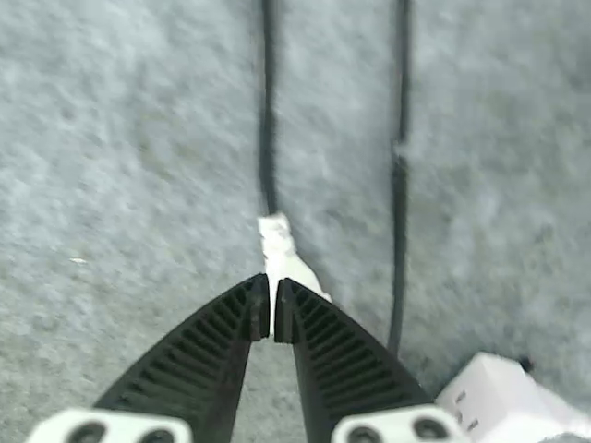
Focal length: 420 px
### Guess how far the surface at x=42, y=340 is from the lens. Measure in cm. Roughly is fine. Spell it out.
seventeen centimetres

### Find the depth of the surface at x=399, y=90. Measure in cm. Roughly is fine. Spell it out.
thirteen centimetres

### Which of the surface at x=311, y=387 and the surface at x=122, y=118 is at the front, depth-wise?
the surface at x=311, y=387

